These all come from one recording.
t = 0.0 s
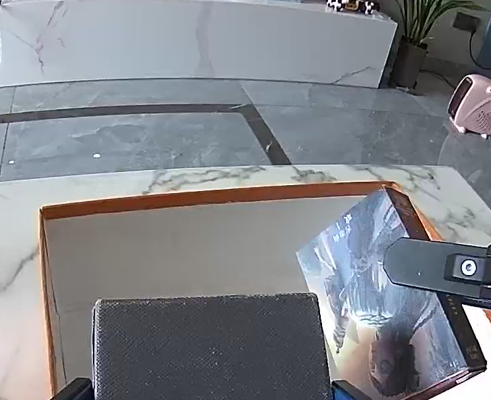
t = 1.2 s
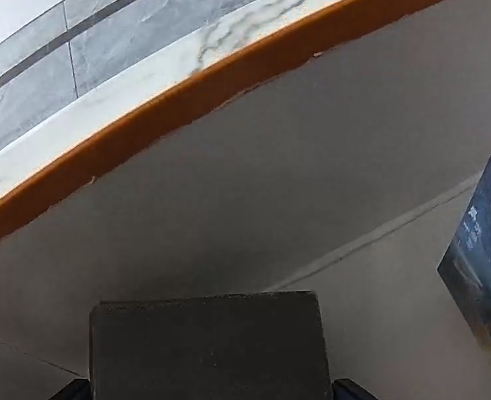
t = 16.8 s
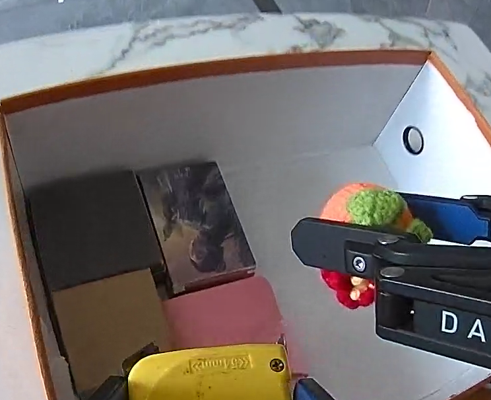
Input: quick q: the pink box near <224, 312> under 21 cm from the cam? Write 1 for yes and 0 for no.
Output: 0
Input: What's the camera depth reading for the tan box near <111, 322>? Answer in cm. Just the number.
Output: 25.0
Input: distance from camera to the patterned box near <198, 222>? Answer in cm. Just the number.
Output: 32.0
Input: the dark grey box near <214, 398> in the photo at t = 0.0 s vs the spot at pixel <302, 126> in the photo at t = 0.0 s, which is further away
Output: spot at pixel <302, 126> in the photo at t = 0.0 s
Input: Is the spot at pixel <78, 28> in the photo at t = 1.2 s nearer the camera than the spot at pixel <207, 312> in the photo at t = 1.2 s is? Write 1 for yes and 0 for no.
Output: 0
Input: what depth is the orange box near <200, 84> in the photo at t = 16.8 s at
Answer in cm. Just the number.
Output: 28.3
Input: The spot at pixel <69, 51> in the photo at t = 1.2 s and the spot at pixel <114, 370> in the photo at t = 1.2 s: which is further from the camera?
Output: spot at pixel <69, 51> in the photo at t = 1.2 s
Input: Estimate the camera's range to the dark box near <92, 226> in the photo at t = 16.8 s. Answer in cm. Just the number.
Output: 29.0
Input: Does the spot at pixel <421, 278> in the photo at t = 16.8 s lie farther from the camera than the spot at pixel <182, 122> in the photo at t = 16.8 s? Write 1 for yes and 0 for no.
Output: 0
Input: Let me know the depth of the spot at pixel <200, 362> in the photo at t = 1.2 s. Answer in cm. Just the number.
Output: 12.4
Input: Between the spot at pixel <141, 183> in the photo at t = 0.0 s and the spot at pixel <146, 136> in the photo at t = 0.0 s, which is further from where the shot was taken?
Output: spot at pixel <146, 136> in the photo at t = 0.0 s
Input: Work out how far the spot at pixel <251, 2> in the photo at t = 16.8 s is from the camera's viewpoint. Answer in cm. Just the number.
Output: 122.2
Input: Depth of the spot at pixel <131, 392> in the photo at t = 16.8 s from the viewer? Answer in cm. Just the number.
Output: 12.4
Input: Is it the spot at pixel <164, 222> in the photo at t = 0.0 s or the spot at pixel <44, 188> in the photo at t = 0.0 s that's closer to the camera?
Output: spot at pixel <164, 222> in the photo at t = 0.0 s
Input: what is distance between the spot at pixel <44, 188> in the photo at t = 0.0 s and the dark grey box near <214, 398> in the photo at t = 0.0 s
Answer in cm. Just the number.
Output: 45.4
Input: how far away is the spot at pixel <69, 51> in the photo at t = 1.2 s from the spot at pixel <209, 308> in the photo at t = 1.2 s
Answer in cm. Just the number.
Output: 121.8
